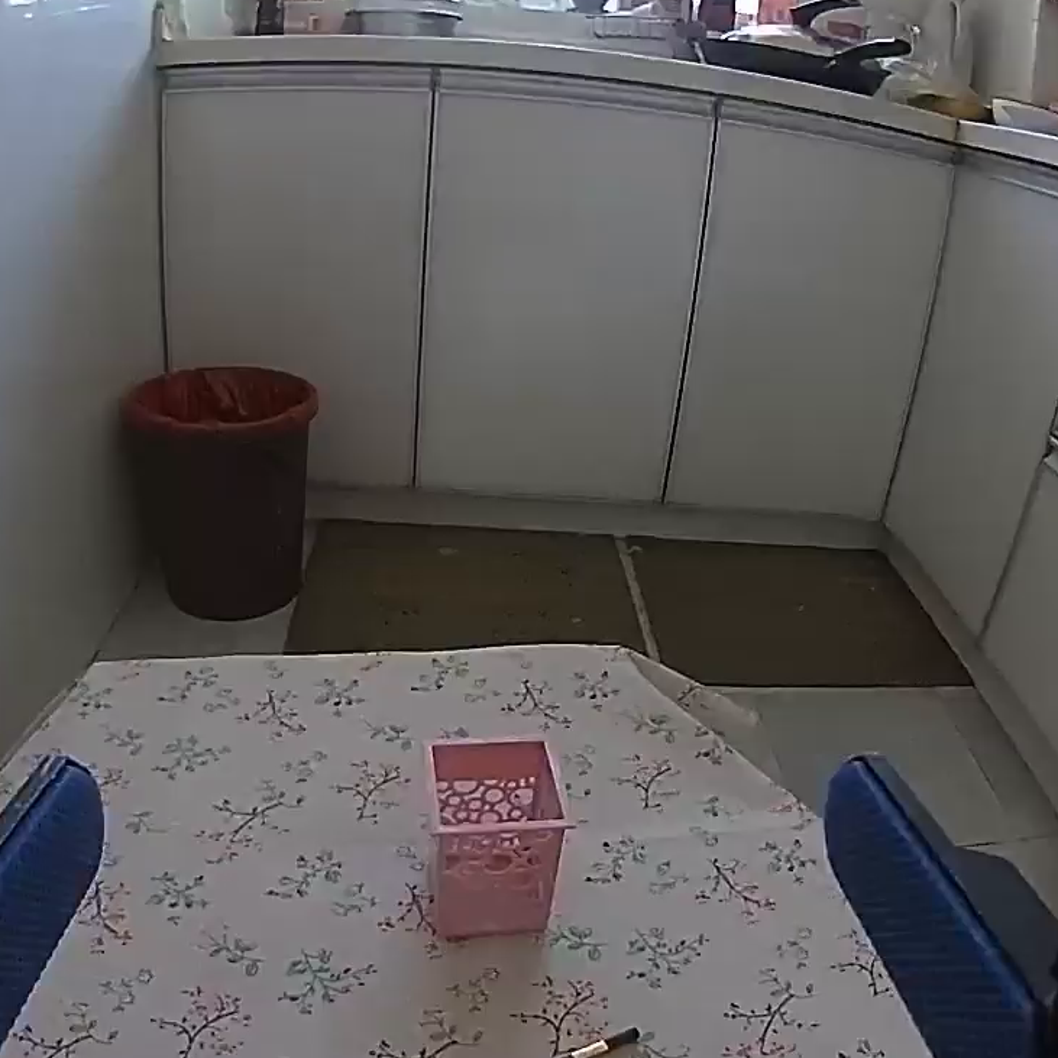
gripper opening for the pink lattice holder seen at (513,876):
69 millimetres
